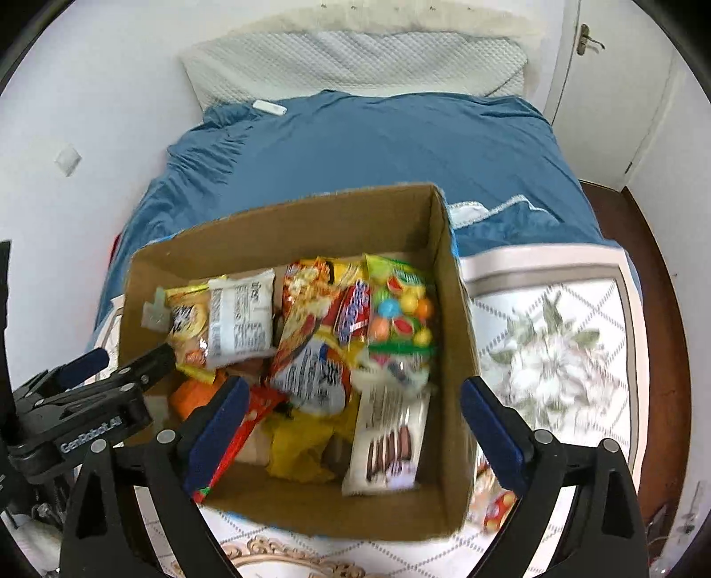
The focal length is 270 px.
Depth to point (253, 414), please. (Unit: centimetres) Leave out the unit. 21.9
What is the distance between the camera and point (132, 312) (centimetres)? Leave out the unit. 23.8
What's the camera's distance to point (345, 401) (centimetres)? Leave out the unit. 22.4
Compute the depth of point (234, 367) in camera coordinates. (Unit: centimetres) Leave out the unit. 26.8
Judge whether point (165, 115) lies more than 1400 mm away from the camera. No.
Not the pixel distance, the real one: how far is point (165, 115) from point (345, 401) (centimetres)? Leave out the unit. 124.1
